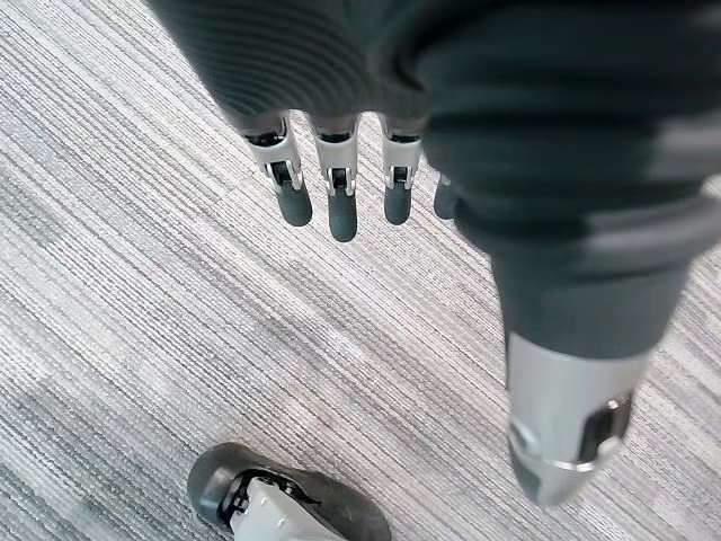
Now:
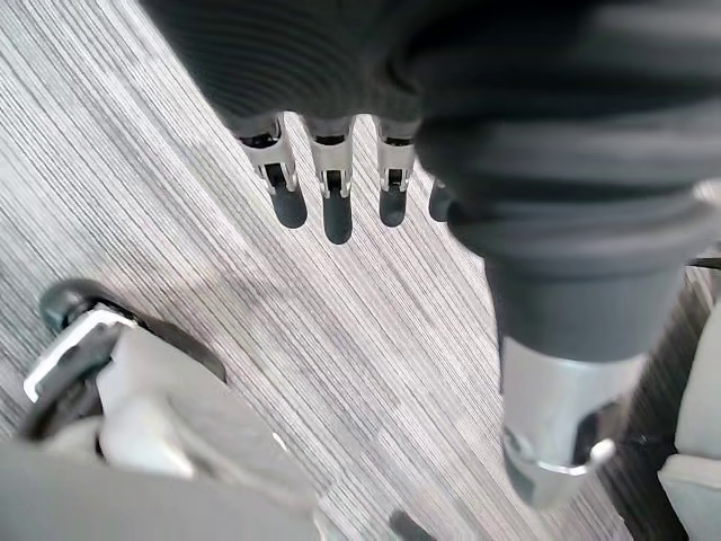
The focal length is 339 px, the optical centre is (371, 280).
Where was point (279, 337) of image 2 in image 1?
[431, 456]
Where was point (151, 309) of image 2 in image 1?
[292, 461]
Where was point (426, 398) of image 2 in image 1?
[615, 485]
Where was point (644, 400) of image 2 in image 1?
out of view
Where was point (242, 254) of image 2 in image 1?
[367, 369]
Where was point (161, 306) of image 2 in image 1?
[302, 455]
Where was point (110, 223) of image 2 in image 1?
[233, 377]
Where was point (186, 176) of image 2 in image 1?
[292, 303]
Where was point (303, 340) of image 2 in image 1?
[456, 452]
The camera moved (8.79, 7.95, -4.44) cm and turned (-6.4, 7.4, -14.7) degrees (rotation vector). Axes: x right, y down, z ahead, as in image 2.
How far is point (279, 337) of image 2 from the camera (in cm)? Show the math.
Match in image 1: (431, 456)
Lens distortion: small
Corrected for the turn = (431, 456) rotated by (6.4, -7.4, 14.7) degrees = (346, 413)
Parallax in y = 413 - 337 = 76 px
Pixels from centre = 413 - 280 = 133 px
Depth = (focal length * move down - pixels from centre * move ahead) / parallax = (339 * 7.95 - 133 * (-4.44)) / 76 = (2695.05 - (-590.52)) / 76 = 3285.57 / 76 = 43.2 cm
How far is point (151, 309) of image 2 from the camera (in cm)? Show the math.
Match in image 1: (292, 461)
Lens distortion: small
Corrected for the turn = (292, 461) rotated by (6.4, -7.4, 14.7) degrees = (210, 391)
Parallax in y = 391 - 309 = 82 px
Pixels from centre = 391 - 280 = 111 px
Depth = (focal length * move down - pixels from centre * move ahead) / parallax = (339 * 7.95 - 111 * (-4.44)) / 82 = (2695.05 - (-492.84)) / 82 = 3187.89 / 82 = 38.9 cm
